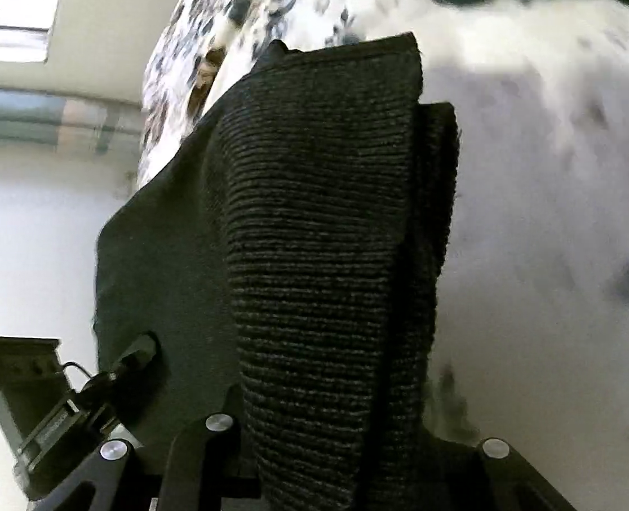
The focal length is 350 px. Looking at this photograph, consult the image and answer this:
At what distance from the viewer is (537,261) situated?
158 mm

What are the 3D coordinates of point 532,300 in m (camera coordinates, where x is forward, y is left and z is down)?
(0.158, -0.116, 0.023)

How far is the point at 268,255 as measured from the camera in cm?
7.8

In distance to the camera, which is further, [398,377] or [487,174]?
[487,174]

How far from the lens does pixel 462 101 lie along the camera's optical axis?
0.197m

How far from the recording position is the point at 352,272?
74 millimetres

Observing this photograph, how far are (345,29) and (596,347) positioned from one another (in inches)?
12.36

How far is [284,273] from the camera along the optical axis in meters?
0.077

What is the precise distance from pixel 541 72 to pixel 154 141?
33.04 inches

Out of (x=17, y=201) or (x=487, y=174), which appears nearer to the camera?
(x=487, y=174)

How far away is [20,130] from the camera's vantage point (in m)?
1.300

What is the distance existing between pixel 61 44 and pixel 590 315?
1.907m

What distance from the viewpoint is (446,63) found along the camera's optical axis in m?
0.204

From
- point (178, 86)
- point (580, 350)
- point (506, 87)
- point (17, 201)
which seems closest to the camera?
point (580, 350)

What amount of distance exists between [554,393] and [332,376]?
145 mm

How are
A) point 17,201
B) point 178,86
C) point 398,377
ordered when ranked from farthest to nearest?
point 17,201, point 178,86, point 398,377

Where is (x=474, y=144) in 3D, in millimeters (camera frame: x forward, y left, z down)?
(190, -98, -68)

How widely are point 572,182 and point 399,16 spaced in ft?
0.619

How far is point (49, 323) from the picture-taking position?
4.768 feet

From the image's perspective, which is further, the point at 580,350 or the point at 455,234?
the point at 455,234

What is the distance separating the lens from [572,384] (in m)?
0.131

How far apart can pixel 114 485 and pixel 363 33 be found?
0.329 metres

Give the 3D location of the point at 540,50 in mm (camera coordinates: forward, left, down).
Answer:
(153, -139, -127)
